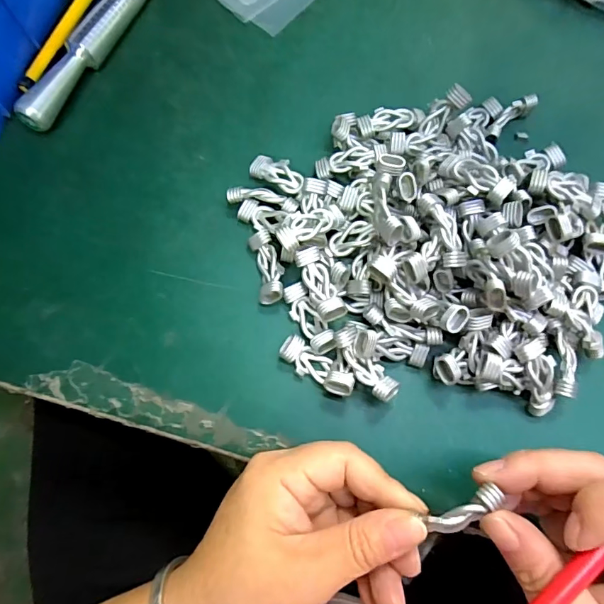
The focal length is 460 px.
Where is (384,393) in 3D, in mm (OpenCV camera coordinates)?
(43, 48, 239)

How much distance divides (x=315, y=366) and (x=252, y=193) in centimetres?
11.4

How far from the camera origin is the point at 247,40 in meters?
0.332

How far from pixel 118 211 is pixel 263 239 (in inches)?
3.98

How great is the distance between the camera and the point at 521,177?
0.275 meters

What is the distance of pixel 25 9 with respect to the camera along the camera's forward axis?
29.8 centimetres

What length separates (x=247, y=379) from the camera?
0.868 feet

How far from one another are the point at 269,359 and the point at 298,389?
2.5 cm

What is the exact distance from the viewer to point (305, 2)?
0.341m

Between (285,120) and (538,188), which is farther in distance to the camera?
(285,120)

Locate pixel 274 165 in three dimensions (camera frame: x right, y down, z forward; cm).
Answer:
(-1.7, -8.7, 29.1)

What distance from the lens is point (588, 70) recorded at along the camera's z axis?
1.082ft

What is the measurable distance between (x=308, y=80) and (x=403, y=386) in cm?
22.3

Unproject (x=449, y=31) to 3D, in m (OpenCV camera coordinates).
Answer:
(0.110, -0.203, 0.342)

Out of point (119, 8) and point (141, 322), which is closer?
point (141, 322)

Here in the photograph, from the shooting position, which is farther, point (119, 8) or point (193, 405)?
point (119, 8)

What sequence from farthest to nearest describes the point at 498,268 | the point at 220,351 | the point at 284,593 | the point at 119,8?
the point at 119,8 > the point at 220,351 > the point at 498,268 > the point at 284,593

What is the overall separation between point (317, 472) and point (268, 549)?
0.036 meters

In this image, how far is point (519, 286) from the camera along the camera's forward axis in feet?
0.770

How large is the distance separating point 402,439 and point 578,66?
0.295m

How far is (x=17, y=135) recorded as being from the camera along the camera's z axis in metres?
0.308

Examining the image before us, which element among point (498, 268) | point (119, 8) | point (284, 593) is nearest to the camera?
point (284, 593)

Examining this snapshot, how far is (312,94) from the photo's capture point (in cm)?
32.3
